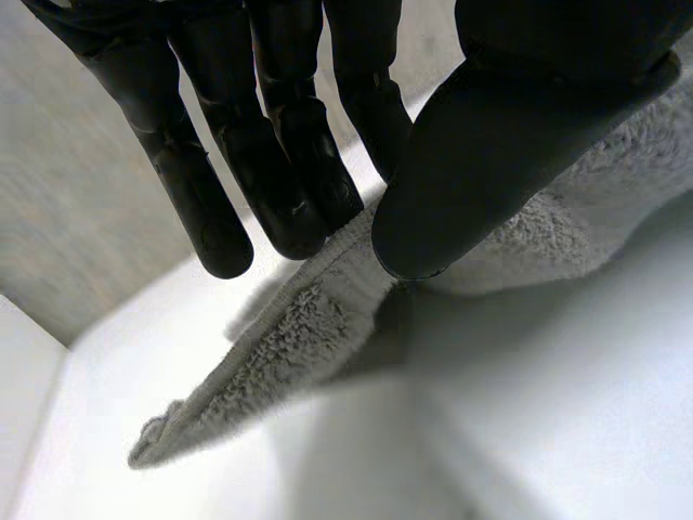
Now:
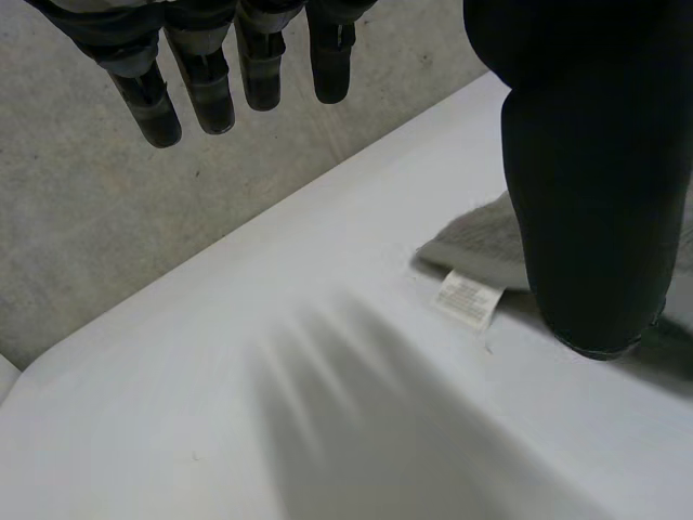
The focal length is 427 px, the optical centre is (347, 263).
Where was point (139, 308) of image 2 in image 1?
[174, 288]
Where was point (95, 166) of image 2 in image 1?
[127, 158]
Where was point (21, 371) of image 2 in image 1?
[66, 347]
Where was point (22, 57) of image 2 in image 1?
[59, 59]
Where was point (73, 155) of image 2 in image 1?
[106, 148]
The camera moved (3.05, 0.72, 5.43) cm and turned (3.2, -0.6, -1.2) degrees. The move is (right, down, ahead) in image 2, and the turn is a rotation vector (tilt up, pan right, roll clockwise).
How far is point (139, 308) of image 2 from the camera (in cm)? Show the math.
Same point in image 1: (174, 288)
Lens distortion: small
Without the rotation = (174, 288) rotated by (-3.2, 0.6, 1.2) degrees = (178, 308)
Shift in x = 178 - 139 = 39 px
Pixels from centre = 178 - 347 = -169 px
Depth = (focal length * move right - pixels from centre * move ahead) / shift = (427 * 3.05 - (-169) * 5.43) / 39 = (1302.35 - (-917.67)) / 39 = 2220.02 / 39 = 56.9 cm
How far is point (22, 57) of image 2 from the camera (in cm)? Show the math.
Same point in image 1: (59, 59)
Lens distortion: small
Without the rotation = (59, 59) rotated by (-3.2, 0.6, 1.2) degrees = (76, 83)
Shift in x = 76 - 22 = 54 px
Pixels from centre = 76 - 347 = -271 px
Depth = (focal length * move right - pixels from centre * move ahead) / shift = (427 * 3.05 - (-271) * 5.43) / 54 = (1302.35 - (-1471.53)) / 54 = 2773.88 / 54 = 51.4 cm
